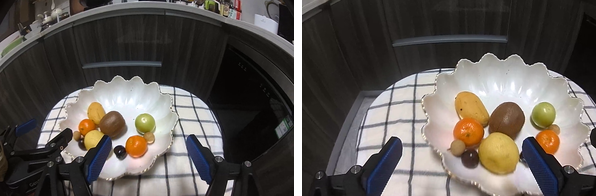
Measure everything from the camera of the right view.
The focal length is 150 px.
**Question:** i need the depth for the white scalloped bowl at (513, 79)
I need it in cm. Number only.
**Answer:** 33.0

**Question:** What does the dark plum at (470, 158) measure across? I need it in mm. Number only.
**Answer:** 25

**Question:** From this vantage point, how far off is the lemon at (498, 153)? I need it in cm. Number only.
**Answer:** 18.1

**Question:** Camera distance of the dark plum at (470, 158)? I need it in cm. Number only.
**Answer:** 20.0

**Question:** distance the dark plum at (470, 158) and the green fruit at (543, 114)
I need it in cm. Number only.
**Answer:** 14.8

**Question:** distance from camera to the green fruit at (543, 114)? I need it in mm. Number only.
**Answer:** 237

